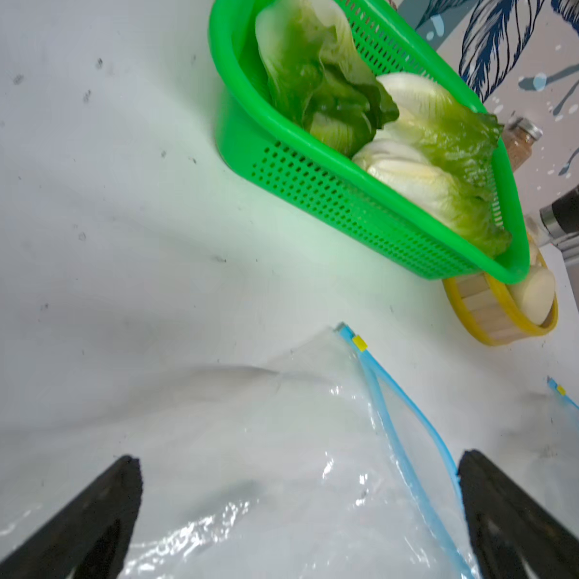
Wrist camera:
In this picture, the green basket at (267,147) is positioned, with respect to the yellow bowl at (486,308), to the left.
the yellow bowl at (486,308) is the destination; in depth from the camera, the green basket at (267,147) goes farther
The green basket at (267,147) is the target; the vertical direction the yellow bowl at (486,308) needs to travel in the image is up.
